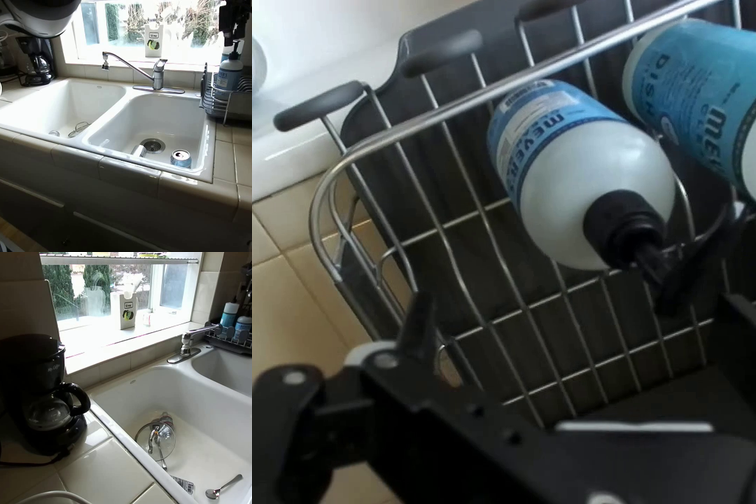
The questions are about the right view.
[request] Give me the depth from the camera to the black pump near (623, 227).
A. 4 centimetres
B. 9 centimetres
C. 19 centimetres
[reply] C
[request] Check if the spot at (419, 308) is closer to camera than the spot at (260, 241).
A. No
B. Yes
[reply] B
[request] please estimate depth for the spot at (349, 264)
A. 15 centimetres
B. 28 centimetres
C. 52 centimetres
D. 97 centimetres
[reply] B
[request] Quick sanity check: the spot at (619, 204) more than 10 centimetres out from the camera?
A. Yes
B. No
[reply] A
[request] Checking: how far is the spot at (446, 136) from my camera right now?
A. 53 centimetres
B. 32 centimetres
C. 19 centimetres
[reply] B
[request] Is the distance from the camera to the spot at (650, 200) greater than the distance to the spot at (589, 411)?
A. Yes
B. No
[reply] B
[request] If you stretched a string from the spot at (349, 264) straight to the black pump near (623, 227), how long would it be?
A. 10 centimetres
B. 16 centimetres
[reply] B
